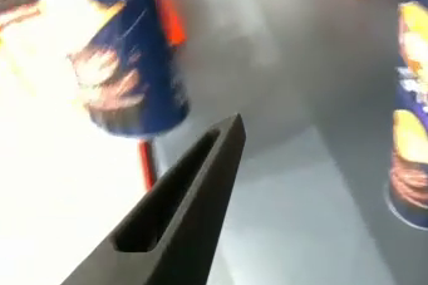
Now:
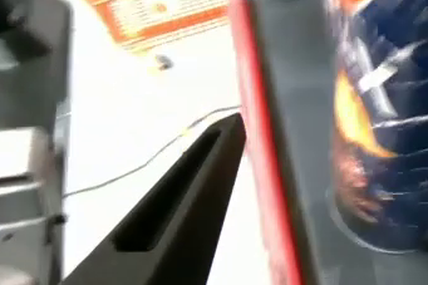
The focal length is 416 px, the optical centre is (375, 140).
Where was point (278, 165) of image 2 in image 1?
hidden
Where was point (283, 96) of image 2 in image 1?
hidden
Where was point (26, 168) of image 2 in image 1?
out of view
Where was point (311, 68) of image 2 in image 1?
hidden
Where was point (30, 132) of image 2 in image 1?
out of view
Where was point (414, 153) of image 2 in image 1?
moved
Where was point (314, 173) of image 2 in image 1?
hidden
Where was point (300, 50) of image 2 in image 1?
hidden
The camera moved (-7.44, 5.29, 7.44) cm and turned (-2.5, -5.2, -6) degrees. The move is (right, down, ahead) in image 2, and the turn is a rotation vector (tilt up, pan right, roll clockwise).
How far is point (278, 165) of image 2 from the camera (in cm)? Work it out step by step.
Same point in image 1: hidden, so can't triangulate
Depth ≈ 24.3 cm
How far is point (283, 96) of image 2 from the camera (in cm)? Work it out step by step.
Same point in image 1: hidden, so can't triangulate
Depth ≈ 26.9 cm
